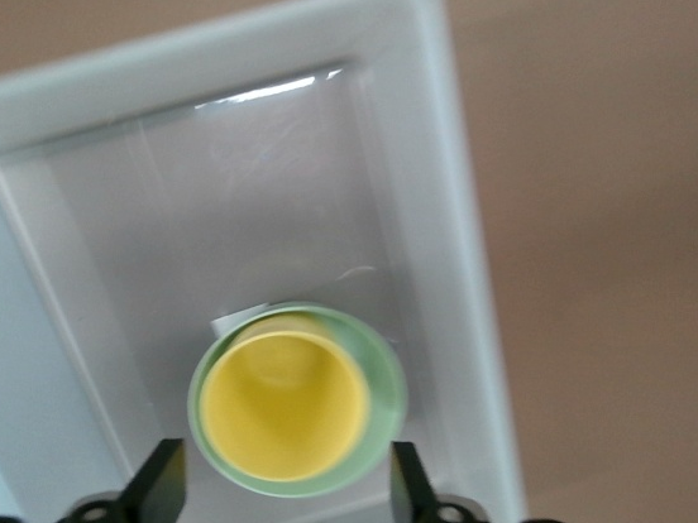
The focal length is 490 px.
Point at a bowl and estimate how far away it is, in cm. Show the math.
Location: (387, 378)
Edge pixels: (201, 450), (395, 353)
Span in pixels = √((395 - 201)² + (450 - 353)²) = 217 px
Actual span ≈ 11.6 cm
Distance from the camera = focal length · actual span / span in pixels = 490 · 11.6 / 217 = 26.2 cm
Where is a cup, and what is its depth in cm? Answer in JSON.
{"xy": [283, 407], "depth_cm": 29.0}
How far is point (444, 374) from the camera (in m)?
0.308
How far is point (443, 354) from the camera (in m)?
0.300
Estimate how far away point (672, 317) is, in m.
0.340
